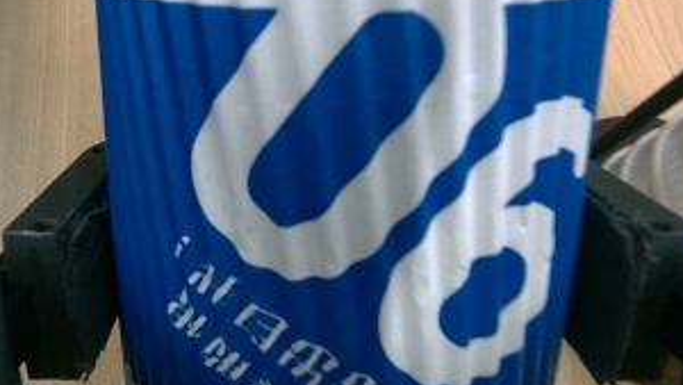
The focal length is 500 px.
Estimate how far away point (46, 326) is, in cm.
6.7
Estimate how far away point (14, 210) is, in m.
0.17
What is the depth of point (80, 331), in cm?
6.9
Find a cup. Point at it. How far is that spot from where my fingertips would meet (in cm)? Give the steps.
Where the fingertips would meet: pixel (320, 160), depth: about 11.2 cm
Cup: pixel (358, 142), depth: about 4.7 cm
Ahead = object depth - fingertip depth = 4.7 - 11.2 = -6.5 cm
Right of the fingertips: about -0.2 cm
Down from the fingertips: about -0.6 cm
Distance = sqrt(ahead^2 + right^2 + down^2) = sqrt((-6.5)^2 + (-0.2)^2 + (-0.6)^2) = 6.5 cm
